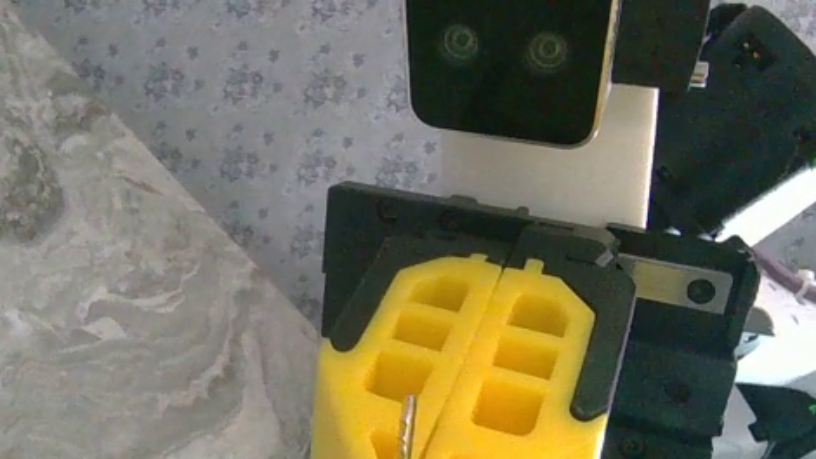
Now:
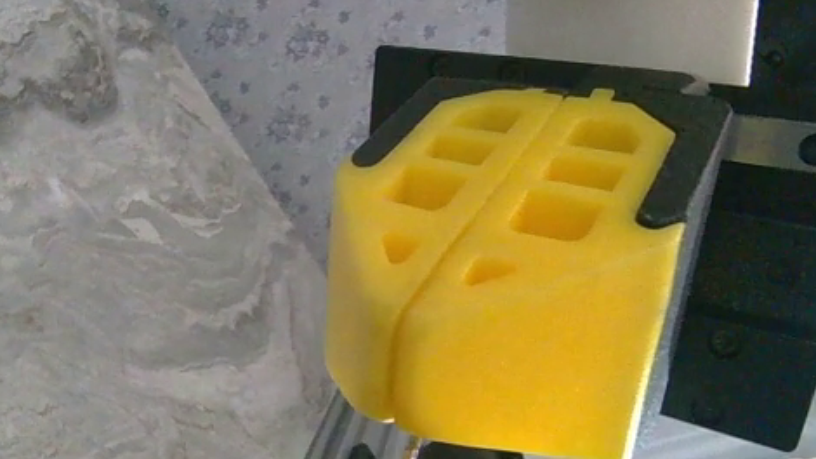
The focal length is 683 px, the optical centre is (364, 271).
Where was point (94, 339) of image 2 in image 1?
[73, 457]
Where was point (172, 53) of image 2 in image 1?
[112, 123]
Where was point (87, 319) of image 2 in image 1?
[64, 439]
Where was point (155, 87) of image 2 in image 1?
[99, 170]
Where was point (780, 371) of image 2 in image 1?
on the gripper
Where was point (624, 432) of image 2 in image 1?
moved
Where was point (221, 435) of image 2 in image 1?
out of view
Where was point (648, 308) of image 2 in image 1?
moved
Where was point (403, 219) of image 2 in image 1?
moved
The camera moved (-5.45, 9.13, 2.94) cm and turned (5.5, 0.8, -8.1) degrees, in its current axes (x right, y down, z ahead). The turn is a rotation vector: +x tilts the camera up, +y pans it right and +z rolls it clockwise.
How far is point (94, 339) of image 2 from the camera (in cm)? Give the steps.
Match in image 1: (73, 457)
Lens distortion: small
Without the rotation = (73, 457) rotated by (-5.5, -0.8, 8.1) degrees = (24, 485)
Parallax in y = 485 - 339 = 146 px
Pixels from centre = 485 - 271 = 214 px
Depth = (focal length * move down - pixels from centre * move ahead) / parallax = (683 * 9.13 - 214 * 2.94) / 146 = (6235.79 - 629.16) / 146 = 5606.63 / 146 = 38.4 cm
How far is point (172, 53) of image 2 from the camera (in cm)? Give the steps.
Match in image 1: (112, 123)
Lens distortion: small
Without the rotation = (112, 123) rotated by (-5.5, -0.8, 8.1) degrees = (124, 156)
Parallax in y = 156 - 53 = 103 px
Pixels from centre = 156 - 271 = -115 px
Depth = (focal length * move down - pixels from centre * move ahead) / parallax = (683 * 9.13 - (-115) * 2.94) / 103 = (6235.79 - (-338.1)) / 103 = 6573.89 / 103 = 63.8 cm
